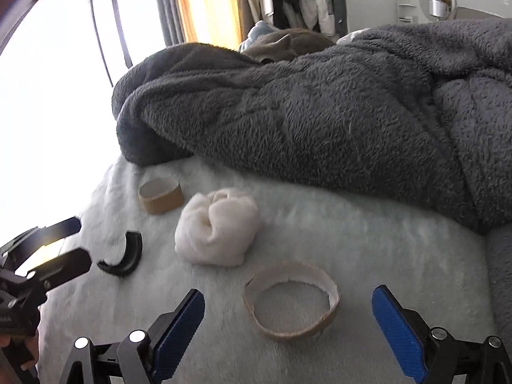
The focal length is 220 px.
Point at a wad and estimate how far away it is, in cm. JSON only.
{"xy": [217, 231], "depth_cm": 13.0}
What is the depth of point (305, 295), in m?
0.13
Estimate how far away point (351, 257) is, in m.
0.15
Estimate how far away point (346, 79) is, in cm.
18.3
